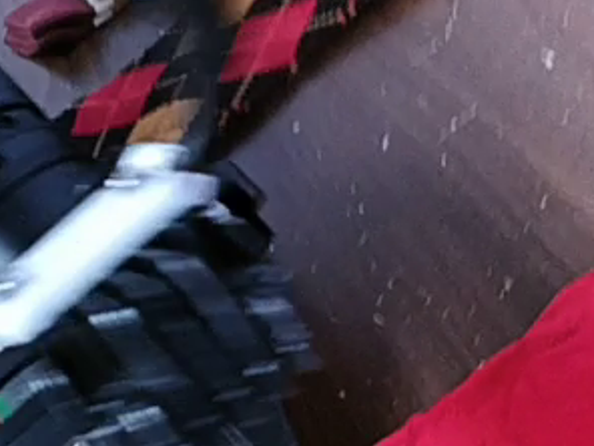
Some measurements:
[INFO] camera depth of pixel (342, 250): 9.3 in
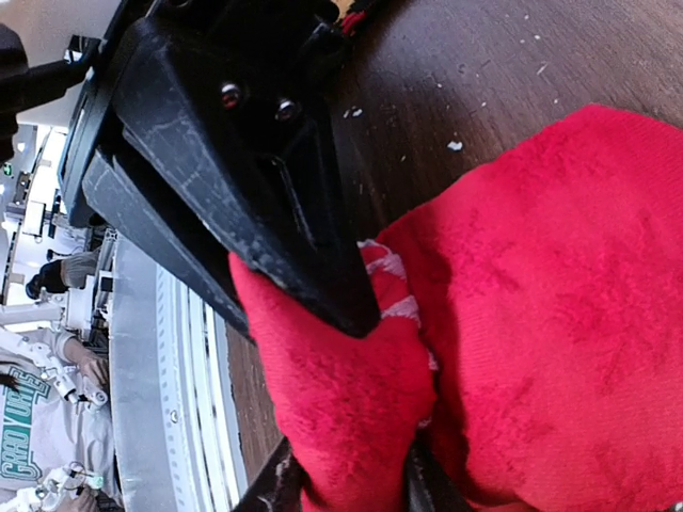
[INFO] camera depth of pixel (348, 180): 5.2 in
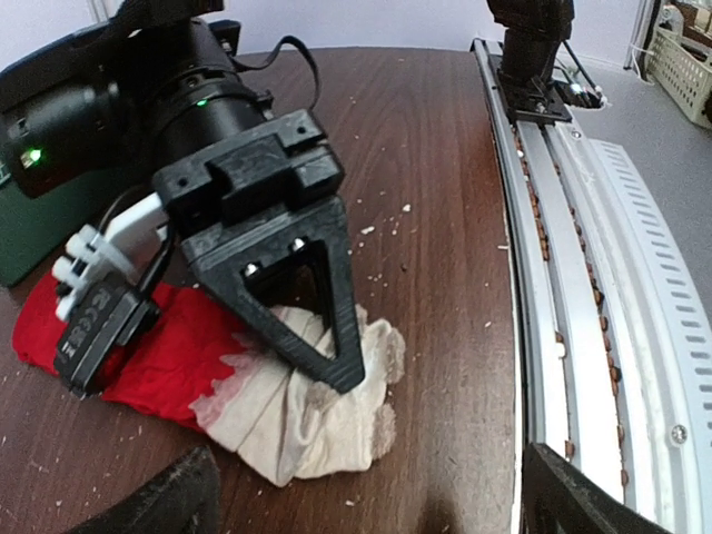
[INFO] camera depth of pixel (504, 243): 8.8 in
